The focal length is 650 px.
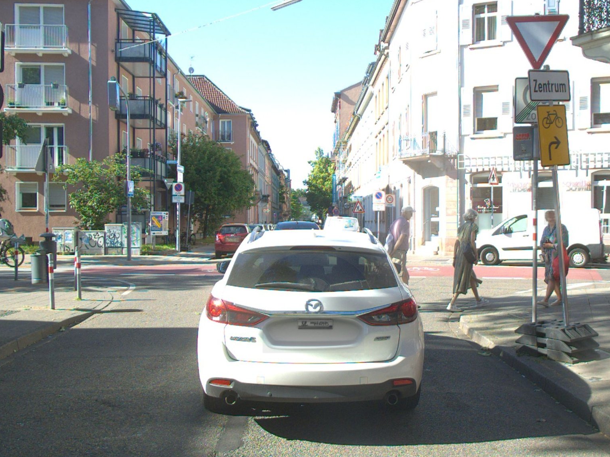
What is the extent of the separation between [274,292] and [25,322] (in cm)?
622

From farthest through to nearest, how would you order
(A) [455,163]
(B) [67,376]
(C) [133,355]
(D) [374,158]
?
1. (D) [374,158]
2. (A) [455,163]
3. (C) [133,355]
4. (B) [67,376]

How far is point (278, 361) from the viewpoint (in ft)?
14.7

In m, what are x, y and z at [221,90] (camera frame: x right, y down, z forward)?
(-9.25, -14.58, 72.17)

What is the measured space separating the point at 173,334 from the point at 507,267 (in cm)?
1439

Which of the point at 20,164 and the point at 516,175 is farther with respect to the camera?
the point at 20,164

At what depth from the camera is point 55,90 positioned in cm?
3273

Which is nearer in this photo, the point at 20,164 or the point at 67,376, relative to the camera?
the point at 67,376

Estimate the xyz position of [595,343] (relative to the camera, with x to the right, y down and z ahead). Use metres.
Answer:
(3.04, 1.15, 6.63)

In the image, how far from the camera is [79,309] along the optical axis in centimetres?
1116

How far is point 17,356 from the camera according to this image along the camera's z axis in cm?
782

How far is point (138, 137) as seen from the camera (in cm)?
3783

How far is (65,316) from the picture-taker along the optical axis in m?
10.3

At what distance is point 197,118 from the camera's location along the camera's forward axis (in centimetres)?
5883

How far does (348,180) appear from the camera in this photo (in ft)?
256

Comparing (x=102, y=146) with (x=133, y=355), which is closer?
(x=133, y=355)

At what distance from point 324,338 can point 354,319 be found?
247 millimetres

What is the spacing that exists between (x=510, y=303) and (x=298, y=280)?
8067 mm

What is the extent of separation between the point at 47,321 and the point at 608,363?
7.50 meters

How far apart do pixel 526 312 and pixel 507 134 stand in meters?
18.9

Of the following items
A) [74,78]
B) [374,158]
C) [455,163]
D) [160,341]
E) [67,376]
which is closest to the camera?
[67,376]

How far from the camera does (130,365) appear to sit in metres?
7.20

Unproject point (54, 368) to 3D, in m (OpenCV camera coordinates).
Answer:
(-2.72, 1.46, 7.18)
